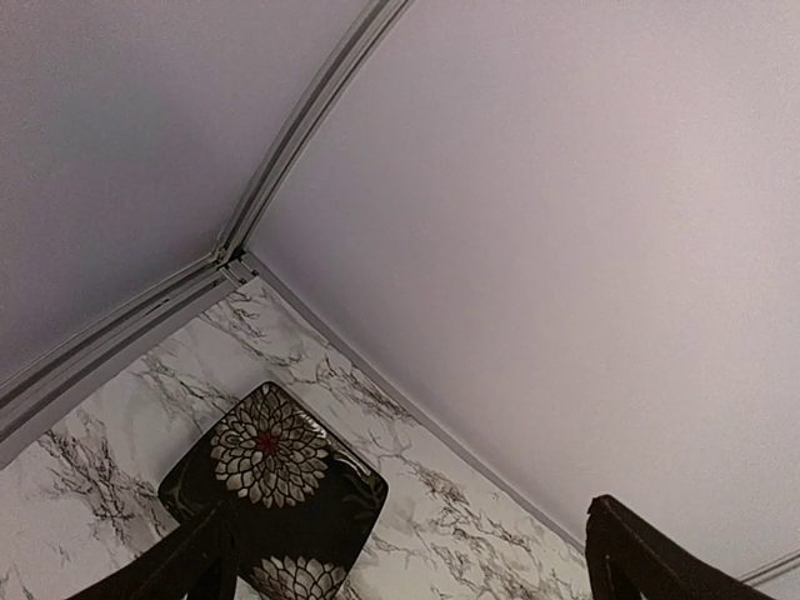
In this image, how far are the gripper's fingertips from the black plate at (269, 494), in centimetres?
From the fingertips, the distance to the black plate at (269, 494) comes to 34.5 cm.
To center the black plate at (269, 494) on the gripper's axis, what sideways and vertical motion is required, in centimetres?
To center the black plate at (269, 494) on the tool axis, the gripper moves 14.0 cm to the left and 23.7 cm down.
